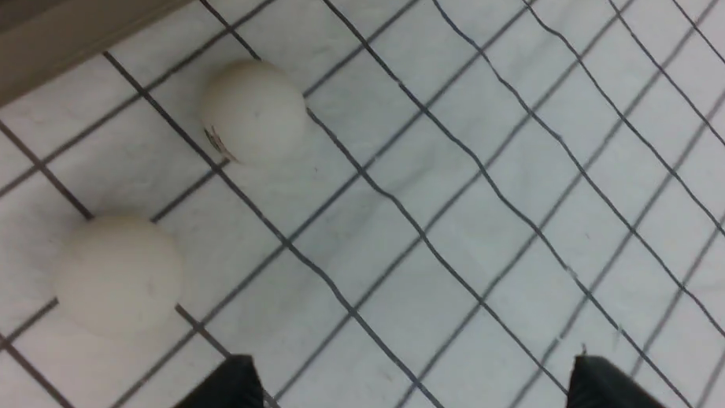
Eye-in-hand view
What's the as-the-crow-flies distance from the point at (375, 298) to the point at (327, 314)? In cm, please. Going straight from the point at (375, 298) to the point at (327, 314) covers 2.3 centimetres.
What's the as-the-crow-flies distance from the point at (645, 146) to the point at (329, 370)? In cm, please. Going straight from the point at (645, 146) to the point at (329, 370) covers 21.9 centimetres.
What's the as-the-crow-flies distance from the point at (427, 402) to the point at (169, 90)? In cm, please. Going straight from the point at (427, 402) to the point at (169, 90) covers 16.4 centimetres.
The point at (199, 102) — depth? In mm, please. The depth of the point at (199, 102) is 296 millimetres.
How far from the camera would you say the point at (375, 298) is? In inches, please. The camera is separated from the point at (375, 298) by 11.6 inches.
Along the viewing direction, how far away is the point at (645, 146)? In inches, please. The z-distance from the camera to the point at (645, 146) is 15.0 inches.
